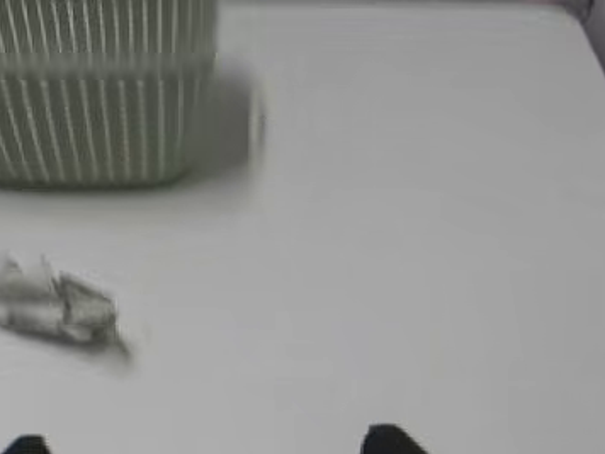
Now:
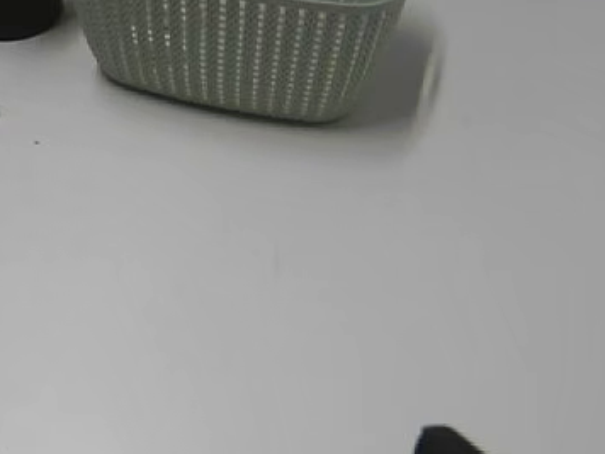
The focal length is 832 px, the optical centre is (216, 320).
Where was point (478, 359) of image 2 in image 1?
[352, 377]
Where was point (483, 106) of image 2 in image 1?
[309, 137]
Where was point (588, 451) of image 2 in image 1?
[466, 441]
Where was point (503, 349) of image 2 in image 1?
[373, 362]
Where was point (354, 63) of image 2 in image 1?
[181, 123]
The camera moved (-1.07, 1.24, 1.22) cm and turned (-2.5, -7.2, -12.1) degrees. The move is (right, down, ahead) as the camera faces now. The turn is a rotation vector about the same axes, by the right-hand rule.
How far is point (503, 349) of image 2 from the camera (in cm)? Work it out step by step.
In image 1: (373, 362)
Lens distortion: small
With the camera's turn undone = (373, 362) rotated by (2.5, 7.2, 12.1) degrees = (474, 371)
Shift in x = 474 − 503 = -29 px
Pixels from centre = 474 − 216 = 258 px
Depth = (focal length × move right − pixels from centre × move ahead) / shift = (832 × (-1.07) − 258 × 1.22) / (-29) = (-890.24 − 314.76) / (-29) = -1205 / (-29) = 41.6 cm
